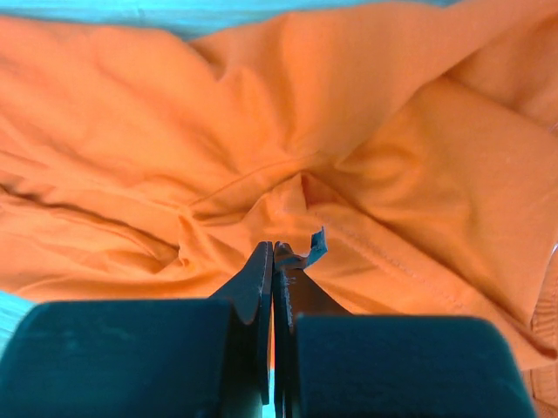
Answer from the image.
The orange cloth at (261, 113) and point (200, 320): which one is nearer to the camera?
Point (200, 320).
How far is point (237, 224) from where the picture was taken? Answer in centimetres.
19.4 centimetres.
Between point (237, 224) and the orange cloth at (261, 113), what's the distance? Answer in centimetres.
6.3 centimetres.
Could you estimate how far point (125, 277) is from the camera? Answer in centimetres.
25.3 centimetres.
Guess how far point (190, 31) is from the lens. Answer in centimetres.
18.1 centimetres.
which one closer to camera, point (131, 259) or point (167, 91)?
Point (167, 91).
